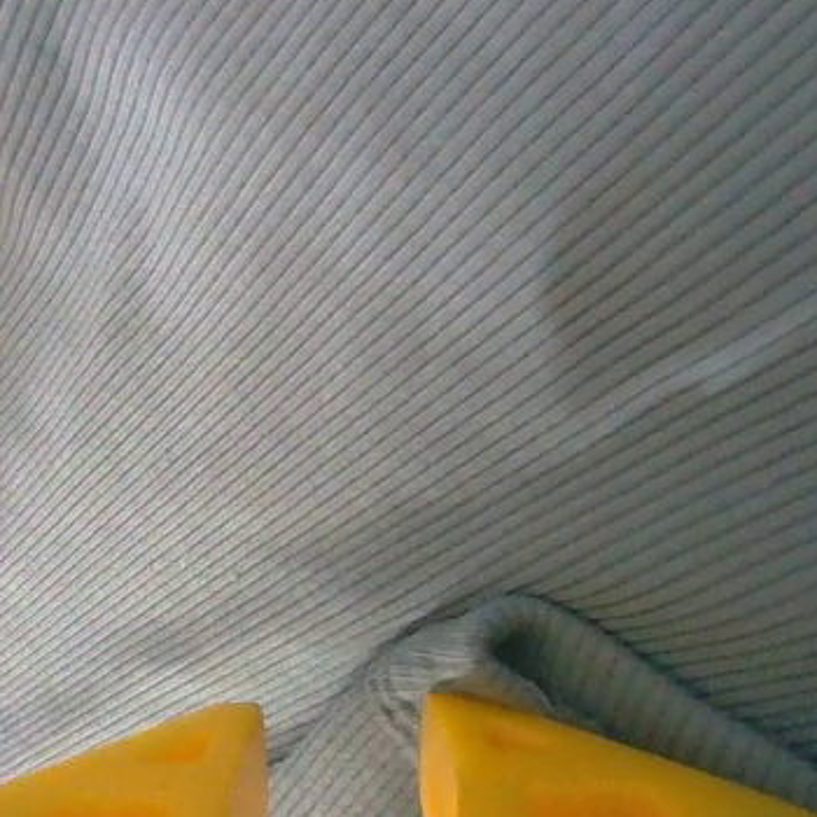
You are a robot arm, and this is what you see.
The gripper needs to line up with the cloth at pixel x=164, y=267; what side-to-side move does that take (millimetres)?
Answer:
Best guess: 21 mm left.
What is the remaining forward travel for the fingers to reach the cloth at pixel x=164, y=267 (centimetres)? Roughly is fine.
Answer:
3 cm more.
